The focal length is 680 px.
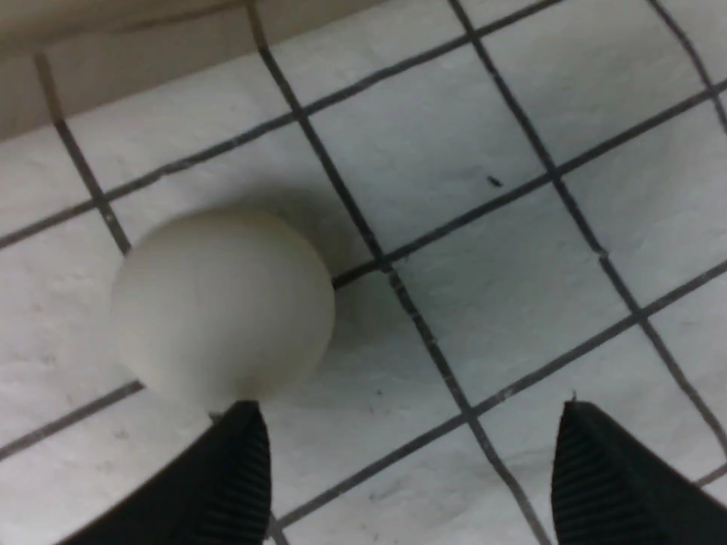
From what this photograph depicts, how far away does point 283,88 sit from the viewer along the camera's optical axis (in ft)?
0.519

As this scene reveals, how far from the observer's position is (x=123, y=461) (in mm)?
140

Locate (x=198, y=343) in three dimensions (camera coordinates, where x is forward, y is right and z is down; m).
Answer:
(0.135, -0.032, 0.014)

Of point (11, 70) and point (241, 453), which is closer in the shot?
point (241, 453)

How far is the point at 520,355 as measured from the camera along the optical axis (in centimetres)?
15.3

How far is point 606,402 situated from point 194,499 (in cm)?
10.1

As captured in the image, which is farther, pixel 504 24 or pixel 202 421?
pixel 504 24

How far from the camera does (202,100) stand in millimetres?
155

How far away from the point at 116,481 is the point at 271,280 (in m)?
0.050

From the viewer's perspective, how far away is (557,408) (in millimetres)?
151

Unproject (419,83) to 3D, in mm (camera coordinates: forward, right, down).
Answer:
(163, 13, -45)

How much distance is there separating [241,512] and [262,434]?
0.043ft

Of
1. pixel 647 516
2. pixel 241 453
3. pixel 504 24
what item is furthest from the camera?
pixel 504 24

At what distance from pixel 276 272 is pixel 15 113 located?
0.211 ft

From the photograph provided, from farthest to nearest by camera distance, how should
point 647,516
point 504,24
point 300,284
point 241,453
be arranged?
1. point 504,24
2. point 300,284
3. point 241,453
4. point 647,516

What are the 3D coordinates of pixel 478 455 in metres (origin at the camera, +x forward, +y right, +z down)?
(0.147, 0.025, 0.040)

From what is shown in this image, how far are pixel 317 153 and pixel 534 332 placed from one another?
0.064 meters

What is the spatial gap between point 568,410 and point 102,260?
0.099 metres

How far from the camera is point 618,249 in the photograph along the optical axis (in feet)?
0.526

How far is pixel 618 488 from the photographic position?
0.088 metres

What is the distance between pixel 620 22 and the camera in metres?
0.172

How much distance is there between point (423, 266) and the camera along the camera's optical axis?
154 mm

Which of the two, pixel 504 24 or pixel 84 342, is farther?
pixel 504 24
